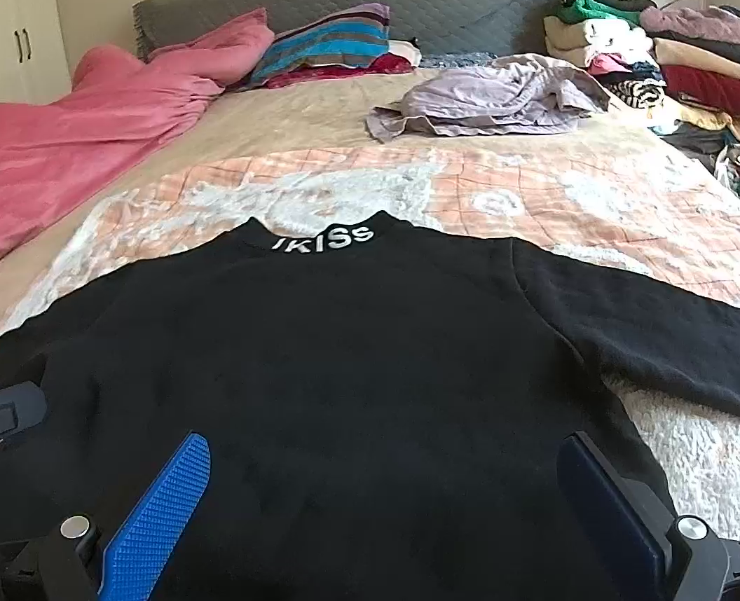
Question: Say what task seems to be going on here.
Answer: Someone or a robot seems to be getting ready to fold a garment laid out on a bed.

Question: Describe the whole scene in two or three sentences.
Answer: A black long-sleeved top with white lettering on its collar is spread out on a bed, with an open gripper's jaws in the foreground. The bed also has a fuzzy peach-and-white blanket, pink bedding, a striped pillow and a crumpled pale purple cloth. Stacks of folded clothes or fabrics sit at the upper right, and a grey headboard is at the back.

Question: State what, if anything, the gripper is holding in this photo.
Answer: The gripper's jaws are open and don't appear to be holding anything.

Question: Camera distance of the peach-and-white blanket at (x=528, y=194)? Report lengths in m.
Answer: ~0.472 m

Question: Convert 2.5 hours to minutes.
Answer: 2.5 hours is 150 minutes.

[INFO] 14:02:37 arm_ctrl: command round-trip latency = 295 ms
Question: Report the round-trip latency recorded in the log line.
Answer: 295 ms

Question: Please estimate how far the spot at (x=633, y=22) lies from the peach-and-white blanket at (x=528, y=194). Report lengths in m.
Answer: ~1.468 m

